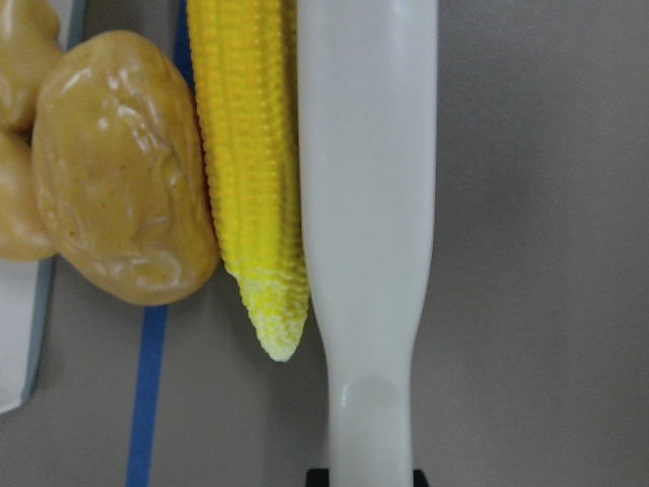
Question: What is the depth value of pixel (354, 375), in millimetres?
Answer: 131 millimetres

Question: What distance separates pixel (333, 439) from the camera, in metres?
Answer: 0.135 metres

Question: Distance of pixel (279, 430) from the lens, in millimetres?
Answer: 199 millimetres

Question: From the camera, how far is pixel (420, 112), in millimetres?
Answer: 123 millimetres

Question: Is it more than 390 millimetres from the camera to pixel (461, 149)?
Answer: no

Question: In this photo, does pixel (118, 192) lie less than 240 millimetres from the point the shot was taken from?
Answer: yes

